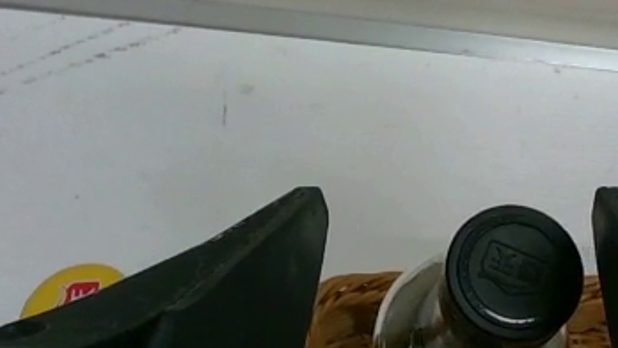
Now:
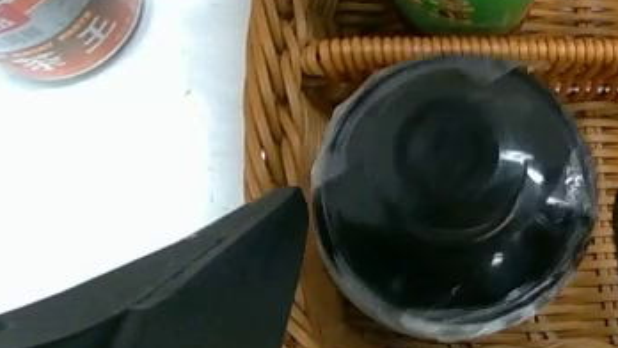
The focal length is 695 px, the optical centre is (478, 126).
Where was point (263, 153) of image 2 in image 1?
out of view
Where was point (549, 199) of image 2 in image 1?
out of view
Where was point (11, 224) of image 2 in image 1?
out of view
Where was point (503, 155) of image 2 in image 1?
out of view
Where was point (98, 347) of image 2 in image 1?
on the gripper
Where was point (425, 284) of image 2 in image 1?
out of view
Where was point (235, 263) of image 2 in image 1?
on the gripper
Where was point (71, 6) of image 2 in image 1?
out of view
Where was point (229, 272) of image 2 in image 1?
on the gripper
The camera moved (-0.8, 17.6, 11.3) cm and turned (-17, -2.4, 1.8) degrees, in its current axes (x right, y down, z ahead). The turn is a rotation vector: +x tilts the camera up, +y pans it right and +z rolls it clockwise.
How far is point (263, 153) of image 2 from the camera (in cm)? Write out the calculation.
In image 1: out of view, so can't triangulate
Depth ≈ 19.3 cm
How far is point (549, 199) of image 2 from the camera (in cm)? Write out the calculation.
In image 1: out of view, so can't triangulate
Depth ≈ 13.0 cm
